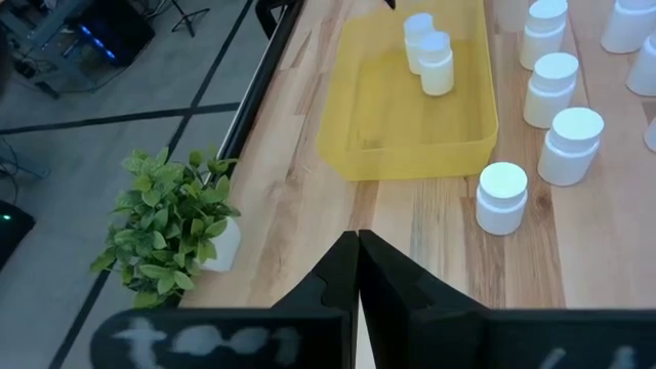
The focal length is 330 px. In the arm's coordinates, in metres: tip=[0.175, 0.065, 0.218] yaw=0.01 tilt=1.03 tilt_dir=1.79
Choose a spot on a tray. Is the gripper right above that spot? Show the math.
Tray: pixel (411, 113)
Going straight down, the gripper lands at: (430, 361)
Error right in the image: about 0.029 m, after correcting for the viewing angle (in raw pixels, the point is left of the landing spot)
Error up in the image: about 0.289 m
Image right, in the arm's axes = (cos(yaw), sin(yaw)) = (cos(0.01), sin(0.01)) = (1.000, 0.010)
Image up, in the arm's axes = (-sin(yaw), cos(yaw)) = (-0.010, 1.000)
Move = error right * image right + error up * image up = 0.029 * (1.000, 0.010) + 0.289 * (-0.010, 1.000) = (0.026, 0.289) m
Target = tip + move = (0.175, 0.065) + (0.026, 0.289) = (0.201, 0.354) m
Length of the move = sqrt(0.026^2 + 0.289^2) = 0.290 m
Lined up (within 0.02 m)? 0.290 >= 0.02, so no
